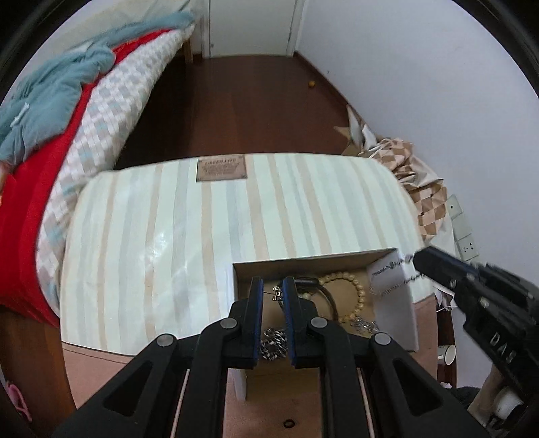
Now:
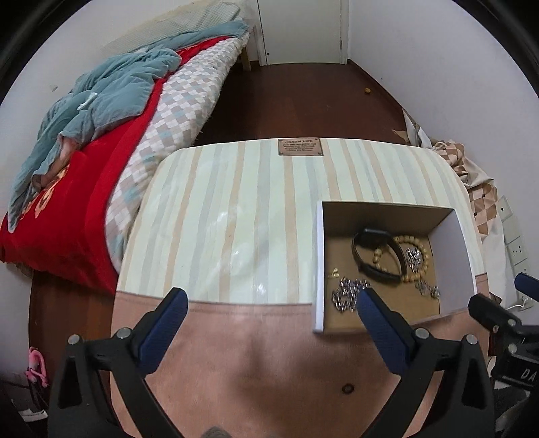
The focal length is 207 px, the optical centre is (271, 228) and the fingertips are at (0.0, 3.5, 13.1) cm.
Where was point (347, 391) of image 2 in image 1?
[289, 426]
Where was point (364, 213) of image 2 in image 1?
[284, 265]
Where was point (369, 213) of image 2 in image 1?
[291, 264]
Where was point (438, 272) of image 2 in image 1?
[376, 306]
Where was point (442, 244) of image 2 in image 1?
[381, 278]
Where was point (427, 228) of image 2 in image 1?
[365, 263]
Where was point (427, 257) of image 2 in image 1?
[364, 293]
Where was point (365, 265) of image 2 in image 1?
[289, 316]
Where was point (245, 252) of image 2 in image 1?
[165, 303]
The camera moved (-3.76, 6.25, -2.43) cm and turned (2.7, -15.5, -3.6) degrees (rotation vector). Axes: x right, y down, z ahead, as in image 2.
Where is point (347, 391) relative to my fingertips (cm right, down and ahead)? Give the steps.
Match in image 1: (289, 426)
Lens distortion: too large to triangulate
Depth ≈ 16.4 cm
Right of the camera ≈ 8.5 cm
Down from the camera ≈ 18.1 cm
From the fingertips = (right, down, depth) - fingertips = (8.5, 18.1, 16.4) - (0.0, 3.5, 13.1) = (8.5, 14.6, 3.3) cm
Between the fingers? no
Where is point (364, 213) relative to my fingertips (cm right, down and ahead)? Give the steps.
Match in image 1: (284, 265)
Lens distortion: small
With the camera's turn undone = (284, 265) rotated by (-2.7, 15.5, 3.6) degrees = (340, 280)
Parallax in y = 280 - 213 = 67 px
Pixels from centre = 280 - 228 = 52 px
Depth = (focal length * move down - pixels from centre * move ahead) / parallax = (207 * 6.25 - 52 * (-2.43)) / 67 = (1293.75 - (-126.36)) / 67 = 1420.11 / 67 = 21.2 cm
Right of the camera ≈ 10.3 cm
Down from the camera ≈ -1.7 cm
From the fingertips = (right, down, depth) - fingertips = (10.3, -1.7, 21.2) - (0.0, 3.5, 13.1) = (10.3, -5.2, 8.1) cm
Between the fingers? no
